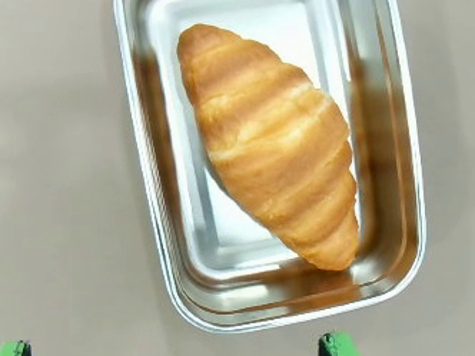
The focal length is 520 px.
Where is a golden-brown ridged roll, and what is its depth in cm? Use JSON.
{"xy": [273, 132], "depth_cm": 24.9}
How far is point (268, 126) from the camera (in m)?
0.249
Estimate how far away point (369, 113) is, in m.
0.273
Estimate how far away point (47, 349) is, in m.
0.303
